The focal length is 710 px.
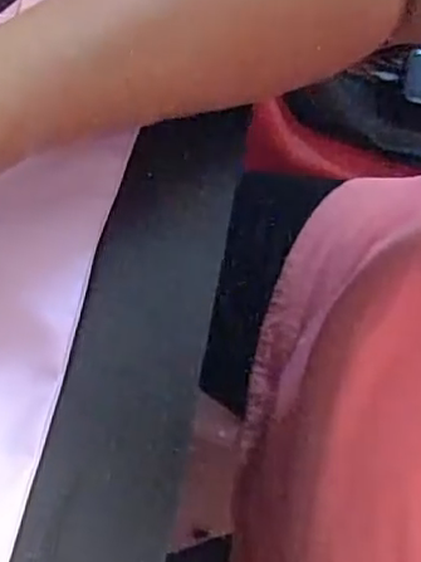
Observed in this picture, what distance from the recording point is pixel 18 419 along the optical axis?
0.269m

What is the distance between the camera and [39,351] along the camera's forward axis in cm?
27.6

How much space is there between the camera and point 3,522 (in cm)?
25.7

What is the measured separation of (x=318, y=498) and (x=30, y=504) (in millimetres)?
149

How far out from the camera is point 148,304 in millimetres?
301

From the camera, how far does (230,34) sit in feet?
0.871

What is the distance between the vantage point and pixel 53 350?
0.901 ft

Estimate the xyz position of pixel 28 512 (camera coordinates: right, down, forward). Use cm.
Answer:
(-6.4, 7.8, 25.9)

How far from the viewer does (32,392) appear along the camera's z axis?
0.271 metres

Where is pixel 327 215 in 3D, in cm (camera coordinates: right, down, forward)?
(7.7, -4.5, 49.3)

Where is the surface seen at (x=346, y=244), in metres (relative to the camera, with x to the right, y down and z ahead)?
(0.084, -0.025, 0.472)

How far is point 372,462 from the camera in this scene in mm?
307

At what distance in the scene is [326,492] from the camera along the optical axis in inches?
13.84
